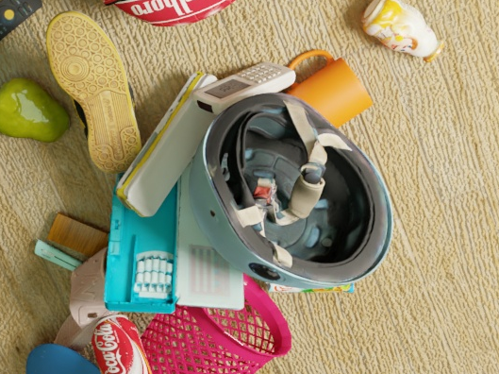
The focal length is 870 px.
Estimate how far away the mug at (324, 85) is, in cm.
116.7
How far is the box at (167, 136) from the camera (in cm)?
114.5
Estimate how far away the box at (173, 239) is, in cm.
115.3
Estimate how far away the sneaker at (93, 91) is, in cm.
112.4
